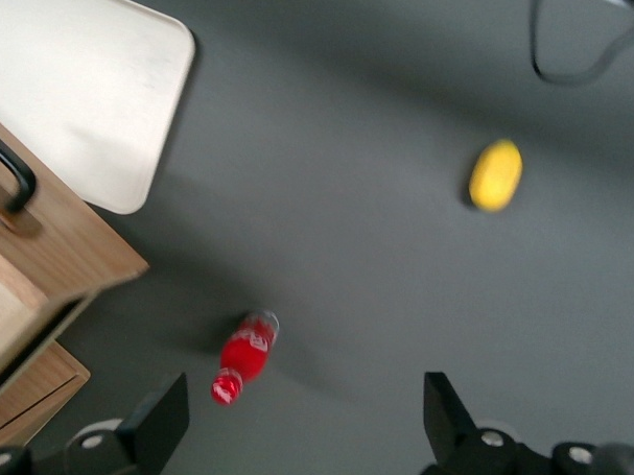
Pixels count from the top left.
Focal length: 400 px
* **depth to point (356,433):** 61 centimetres
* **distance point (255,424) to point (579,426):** 49 centimetres
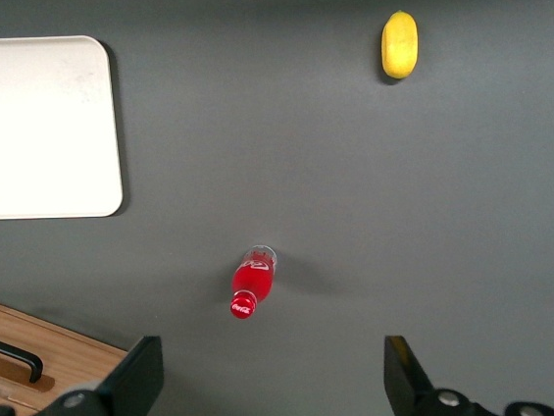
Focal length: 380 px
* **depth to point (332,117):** 58 centimetres
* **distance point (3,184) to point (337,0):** 59 centimetres
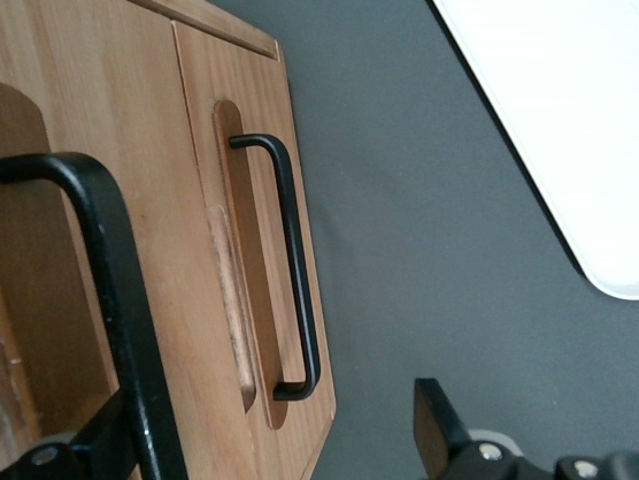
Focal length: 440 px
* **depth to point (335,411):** 43 centimetres
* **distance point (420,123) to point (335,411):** 28 centimetres
